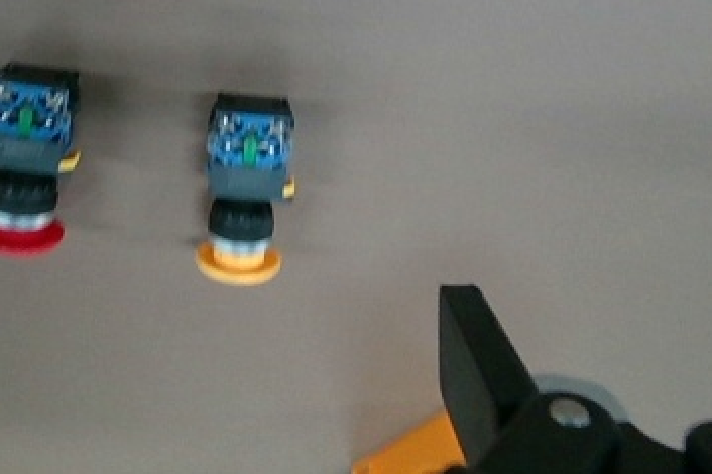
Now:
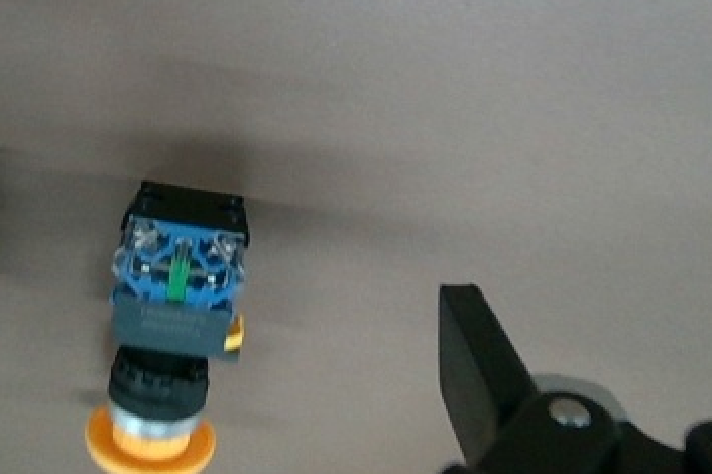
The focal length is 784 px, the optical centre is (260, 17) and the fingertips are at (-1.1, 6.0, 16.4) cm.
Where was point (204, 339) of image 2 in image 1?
[269, 190]
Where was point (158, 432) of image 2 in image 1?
[244, 250]
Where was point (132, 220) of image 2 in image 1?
[216, 114]
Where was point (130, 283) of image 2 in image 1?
[218, 156]
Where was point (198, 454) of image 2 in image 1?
[271, 264]
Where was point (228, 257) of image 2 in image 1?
[281, 135]
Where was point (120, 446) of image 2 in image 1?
[218, 260]
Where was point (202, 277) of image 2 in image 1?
[265, 149]
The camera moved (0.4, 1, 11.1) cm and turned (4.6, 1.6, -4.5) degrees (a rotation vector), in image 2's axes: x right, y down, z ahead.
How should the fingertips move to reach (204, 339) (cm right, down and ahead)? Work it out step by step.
Match in image 1: (269, 190)
Lens distortion: small
With the camera's turn undone = (269, 190) rotated by (-4.6, -1.6, 4.5) degrees = (231, 257)
Parallax in y = 257 - 339 = -82 px
Pixels from centre = 257 - 17 = 240 px
Depth = (focal length * move down - pixels from centre * move ahead) / parallax = (784 * 1 - 240 * 11.1) / (-82) = (784 - 2664) / (-82) = -1880 / (-82) = 22.9 cm
Right of the camera = (x - centre x) * depth / focal length = (204 - 260) * 22.9 / 784 = -1.6 cm
Down from the camera = (y - centre y) * depth / focal length = (339 - 17) * 22.9 / 784 = 9.4 cm
From the fingertips = (right, down, depth) - fingertips = (-1.6, 9.4, 22.9) - (-1.1, 6.0, 16.4) = (-0.5, 3.4, 6.5) cm
Would closing now pinch that exact spot? no
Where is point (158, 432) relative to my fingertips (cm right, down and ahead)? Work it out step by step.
Match in image 1: (244, 250)
Lens distortion: small
With the camera's turn undone = (244, 250) rotated by (-4.6, -1.6, 4.5) degrees = (200, 318)
Parallax in y = 318 - 432 = -114 px
Pixels from centre = 318 - 17 = 301 px
Depth = (focal length * move down - pixels from centre * move ahead) / parallax = (784 * 1 - 301 * 11.1) / (-114) = (784 - 3341.1) / (-114) = -2557.1 / (-114) = 22.4 cm
Right of the camera ≈ -3.0 cm
Down from the camera ≈ 12.0 cm
From the fingertips = (right, down, depth) - fingertips = (-3.0, 12.0, 22.4) - (-1.1, 6.0, 16.4) = (-1.9, 6.0, 6.0) cm
Would closing now pinch that exact spot? no
